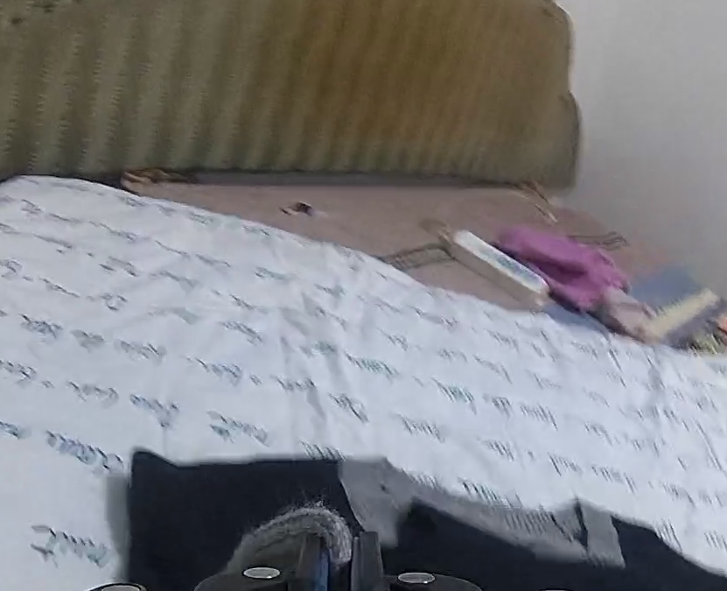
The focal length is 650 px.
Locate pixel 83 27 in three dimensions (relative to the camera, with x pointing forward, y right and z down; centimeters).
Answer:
(76.9, -36.5, -37.1)

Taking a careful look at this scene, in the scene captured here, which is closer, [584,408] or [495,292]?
[584,408]

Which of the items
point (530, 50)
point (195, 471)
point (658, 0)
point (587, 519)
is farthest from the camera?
point (658, 0)

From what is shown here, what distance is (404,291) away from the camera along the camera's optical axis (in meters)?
0.726

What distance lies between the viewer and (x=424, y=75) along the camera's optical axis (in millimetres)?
1360

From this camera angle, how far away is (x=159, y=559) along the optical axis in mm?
290

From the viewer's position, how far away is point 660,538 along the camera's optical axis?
45.1cm

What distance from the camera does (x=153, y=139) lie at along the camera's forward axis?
94.2 cm

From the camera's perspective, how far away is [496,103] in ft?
5.360

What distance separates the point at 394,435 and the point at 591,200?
6.604 ft

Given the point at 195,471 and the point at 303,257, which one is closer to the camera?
the point at 195,471

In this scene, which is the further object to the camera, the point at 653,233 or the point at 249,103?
the point at 653,233

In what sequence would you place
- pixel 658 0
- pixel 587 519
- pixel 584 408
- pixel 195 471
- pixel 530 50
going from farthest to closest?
pixel 658 0
pixel 530 50
pixel 584 408
pixel 587 519
pixel 195 471

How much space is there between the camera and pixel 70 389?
40.1 cm

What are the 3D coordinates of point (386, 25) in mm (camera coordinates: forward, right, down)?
(1195, 46, -525)

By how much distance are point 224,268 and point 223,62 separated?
485 millimetres

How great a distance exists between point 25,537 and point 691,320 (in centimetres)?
137.5

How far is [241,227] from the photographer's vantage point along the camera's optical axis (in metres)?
0.711

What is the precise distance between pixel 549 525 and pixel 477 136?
134.0cm

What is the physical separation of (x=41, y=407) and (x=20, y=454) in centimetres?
4.9

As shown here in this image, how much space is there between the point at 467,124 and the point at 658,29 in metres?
1.032

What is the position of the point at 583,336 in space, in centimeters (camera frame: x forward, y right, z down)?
(81.3, 28.5, 4.7)

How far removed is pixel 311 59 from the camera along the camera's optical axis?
3.626 ft
